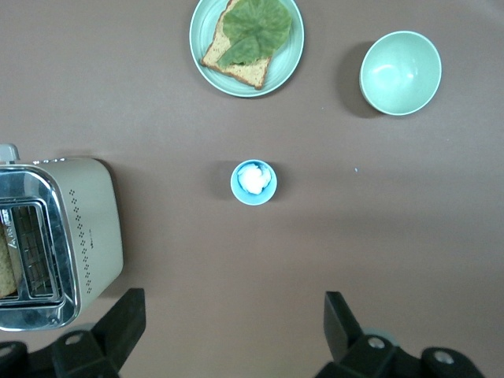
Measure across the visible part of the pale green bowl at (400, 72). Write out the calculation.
Actual span ~ 13.7 cm
Edge pixels: (400, 31), (400, 115)
Span in the image = 115 - 31 = 84 px
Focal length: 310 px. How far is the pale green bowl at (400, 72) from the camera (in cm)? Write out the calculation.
Distance from the camera = focal length * actual span / span in the image = 310 * 13.7 / 84 = 50.6 cm
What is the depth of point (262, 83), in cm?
54.1
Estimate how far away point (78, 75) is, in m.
0.56
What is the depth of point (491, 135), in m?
0.57
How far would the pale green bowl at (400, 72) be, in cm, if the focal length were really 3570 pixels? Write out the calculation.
Distance from the camera = focal length * actual span / span in the image = 3570 * 13.7 / 84 = 582.2 cm
